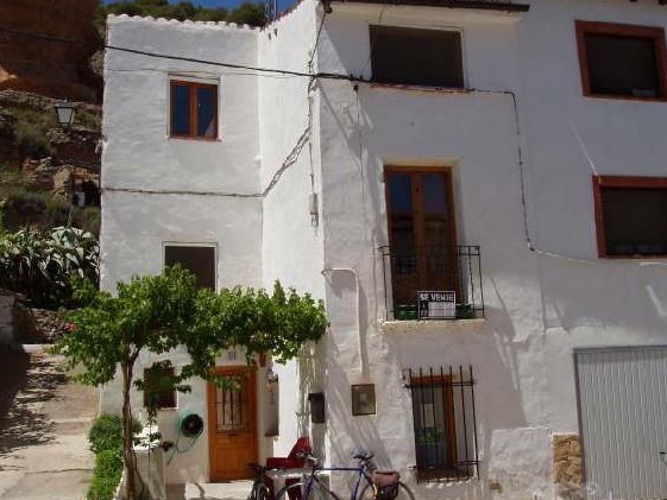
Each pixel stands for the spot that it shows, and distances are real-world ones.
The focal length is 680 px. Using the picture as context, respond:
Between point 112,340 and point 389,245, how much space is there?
3.85 m

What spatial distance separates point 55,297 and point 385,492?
20983mm

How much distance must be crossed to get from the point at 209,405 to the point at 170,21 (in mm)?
7285

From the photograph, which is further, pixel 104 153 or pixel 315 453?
pixel 104 153

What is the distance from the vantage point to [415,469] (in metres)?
8.94

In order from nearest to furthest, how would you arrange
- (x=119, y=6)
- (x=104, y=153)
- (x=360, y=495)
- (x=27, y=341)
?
(x=360, y=495)
(x=104, y=153)
(x=27, y=341)
(x=119, y=6)

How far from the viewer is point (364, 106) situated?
9686 mm

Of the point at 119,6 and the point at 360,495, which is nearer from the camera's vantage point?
the point at 360,495

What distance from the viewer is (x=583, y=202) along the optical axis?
34.0 feet

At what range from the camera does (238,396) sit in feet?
40.6

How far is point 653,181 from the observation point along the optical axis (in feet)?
35.2

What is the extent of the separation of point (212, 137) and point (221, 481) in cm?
631

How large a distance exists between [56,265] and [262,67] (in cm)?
1662

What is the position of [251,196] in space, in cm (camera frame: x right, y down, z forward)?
(-154, -101, 1283)

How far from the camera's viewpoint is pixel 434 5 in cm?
986

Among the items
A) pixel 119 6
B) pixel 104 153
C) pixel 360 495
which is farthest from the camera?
pixel 119 6

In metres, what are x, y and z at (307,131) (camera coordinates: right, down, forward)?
(-0.38, -1.73, 9.93)

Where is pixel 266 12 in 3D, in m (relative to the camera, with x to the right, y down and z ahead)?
(-1.28, -4.57, 13.13)

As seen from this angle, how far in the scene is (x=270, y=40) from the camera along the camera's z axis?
12.5m

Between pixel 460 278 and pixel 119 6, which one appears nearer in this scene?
pixel 460 278

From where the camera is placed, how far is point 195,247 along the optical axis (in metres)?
12.5

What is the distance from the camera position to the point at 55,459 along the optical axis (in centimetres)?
1148

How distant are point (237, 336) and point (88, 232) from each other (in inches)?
917
